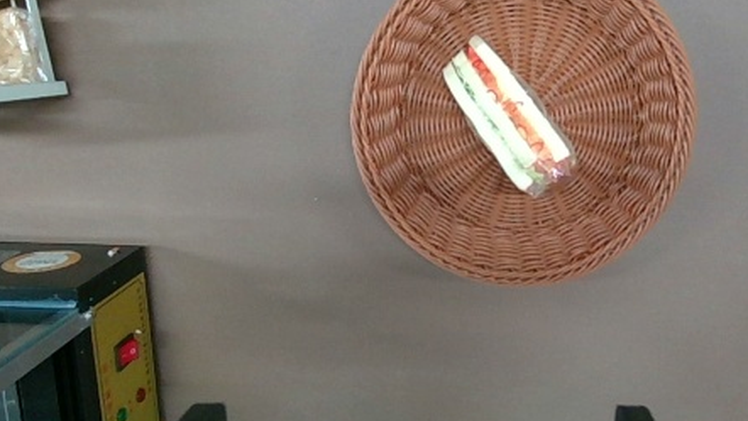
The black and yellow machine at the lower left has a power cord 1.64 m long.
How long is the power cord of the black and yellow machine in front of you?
1.64 m

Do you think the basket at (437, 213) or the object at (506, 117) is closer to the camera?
Between the basket at (437, 213) and the object at (506, 117), the lens is nearest to the object at (506, 117).

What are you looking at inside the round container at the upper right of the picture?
A wrapped sandwich

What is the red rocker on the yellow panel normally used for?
Switching the machine on or off

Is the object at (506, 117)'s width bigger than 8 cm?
No.

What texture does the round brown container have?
It has a woven, wicker-like texture.

